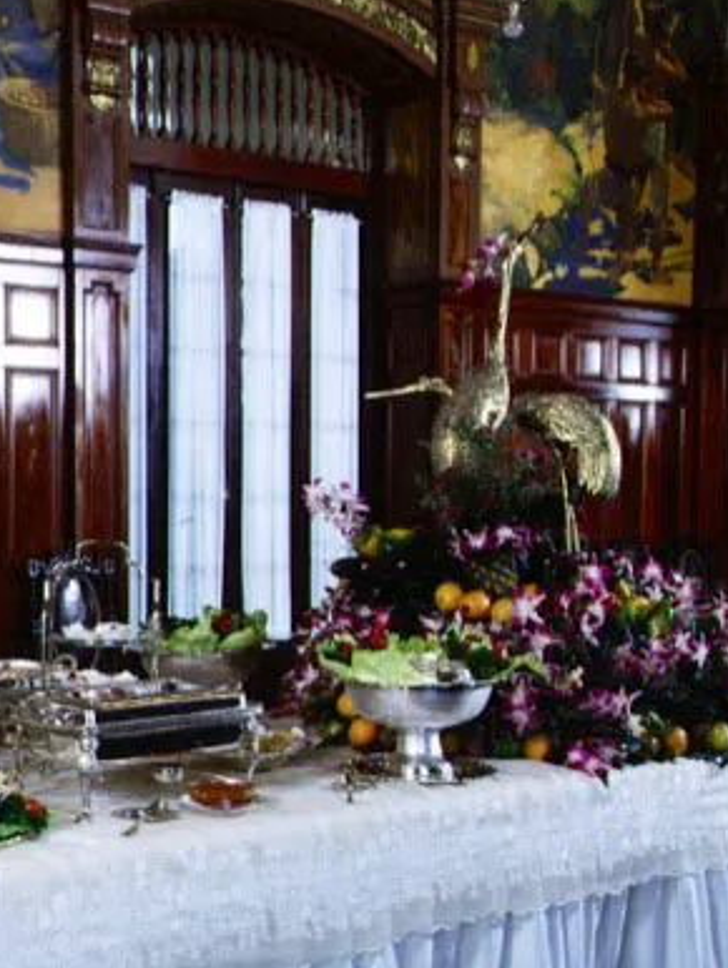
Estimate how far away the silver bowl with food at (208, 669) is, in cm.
462.9
